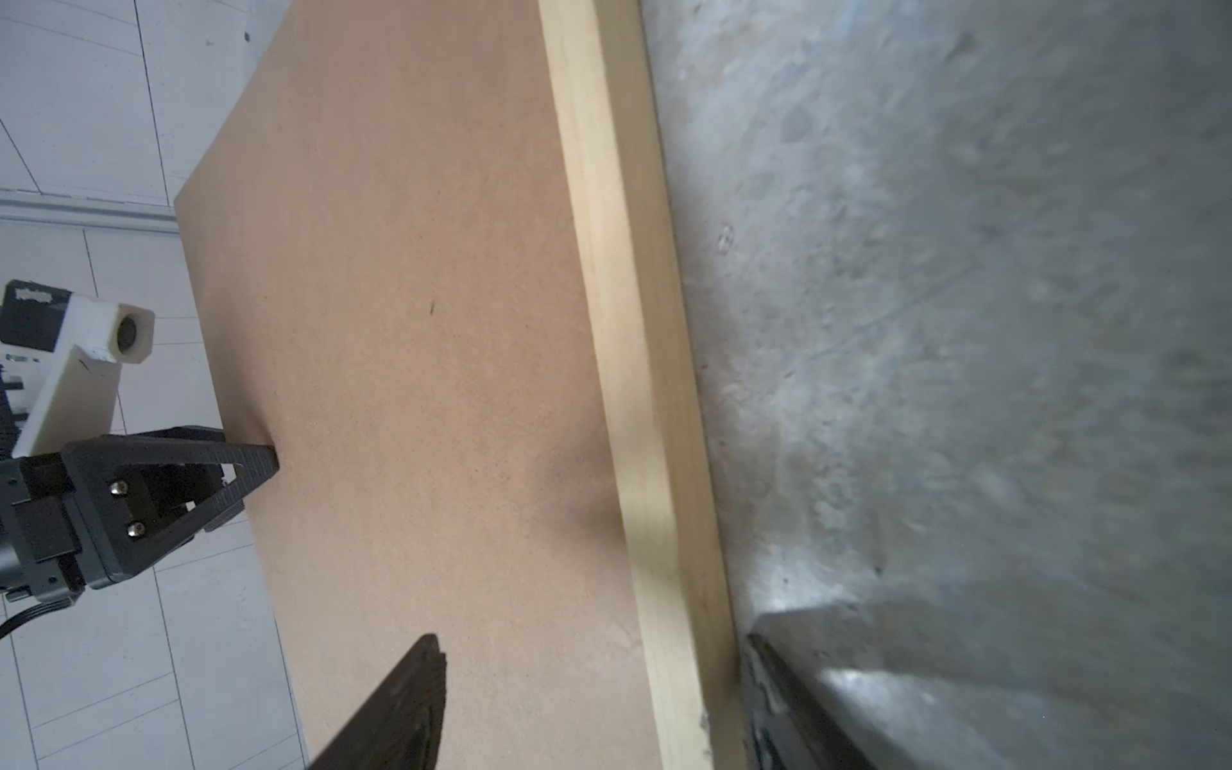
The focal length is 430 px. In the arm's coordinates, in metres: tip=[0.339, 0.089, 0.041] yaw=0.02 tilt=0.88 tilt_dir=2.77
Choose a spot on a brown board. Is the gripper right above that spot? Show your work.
Brown board: at (378, 233)
Going straight down, the gripper lands at: (637, 629)
Offset right in the picture ≈ -0.117 m
Offset up in the picture ≈ 0.101 m
Picture right, in the arm's axes = (cos(yaw), sin(yaw)) = (cos(0.02), sin(0.02)) = (1.000, 0.020)
Picture up, in the arm's axes = (-sin(yaw), cos(yaw)) = (-0.020, 1.000)
Move = offset right × picture right + offset up × picture up = -0.117 × (1.000, 0.020) + 0.101 × (-0.020, 1.000) = (-0.119, 0.099) m
Goal = tip + move = (0.339, 0.089) + (-0.119, 0.099) = (0.220, 0.188) m
Distance to move = √((-0.119)² + 0.099²) = 0.155 m
Lined up (within 0.02 m)? 0.155 ≥ 0.02, so no
